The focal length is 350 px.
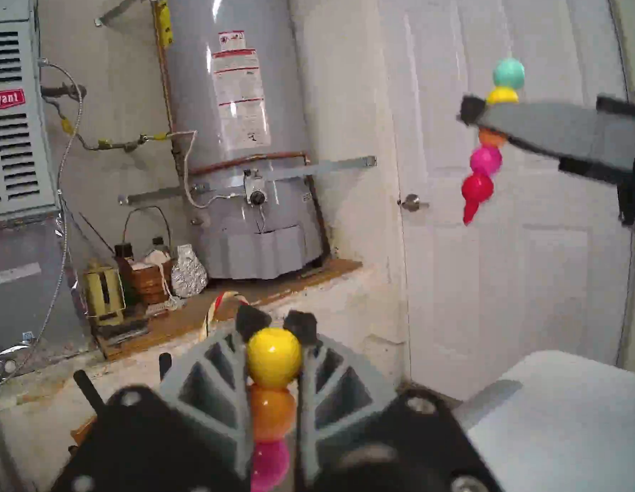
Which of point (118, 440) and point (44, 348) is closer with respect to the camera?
point (118, 440)

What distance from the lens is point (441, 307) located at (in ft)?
4.736

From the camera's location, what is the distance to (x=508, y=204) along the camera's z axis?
3.807 feet

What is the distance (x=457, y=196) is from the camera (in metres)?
1.291

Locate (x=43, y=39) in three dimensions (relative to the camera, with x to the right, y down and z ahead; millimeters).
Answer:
(-1214, -939, 1243)

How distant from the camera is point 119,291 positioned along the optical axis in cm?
113.4

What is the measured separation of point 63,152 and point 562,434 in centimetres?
179.6

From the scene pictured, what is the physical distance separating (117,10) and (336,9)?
1.003 meters

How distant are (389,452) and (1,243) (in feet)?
3.916

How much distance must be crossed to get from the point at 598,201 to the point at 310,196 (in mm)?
1029

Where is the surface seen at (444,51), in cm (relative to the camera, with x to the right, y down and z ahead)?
(45.5, -68.1, 118.0)

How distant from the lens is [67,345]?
0.978 meters

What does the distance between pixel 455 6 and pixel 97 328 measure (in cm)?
162.8

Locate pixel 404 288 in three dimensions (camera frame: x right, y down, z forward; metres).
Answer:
(0.384, 0.187, 1.545)

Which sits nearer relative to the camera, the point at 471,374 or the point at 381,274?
the point at 471,374

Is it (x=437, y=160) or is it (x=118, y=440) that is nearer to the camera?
(x=118, y=440)

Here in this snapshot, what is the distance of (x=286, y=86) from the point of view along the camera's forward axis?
142.9 cm

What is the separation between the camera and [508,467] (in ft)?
0.988

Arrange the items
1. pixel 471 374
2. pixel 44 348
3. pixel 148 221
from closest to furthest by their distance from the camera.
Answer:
1. pixel 44 348
2. pixel 471 374
3. pixel 148 221

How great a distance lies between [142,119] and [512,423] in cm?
182.3

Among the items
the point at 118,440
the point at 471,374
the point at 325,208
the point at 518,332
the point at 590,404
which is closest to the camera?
the point at 118,440

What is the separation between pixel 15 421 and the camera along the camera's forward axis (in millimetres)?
727

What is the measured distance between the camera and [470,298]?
1.341 metres
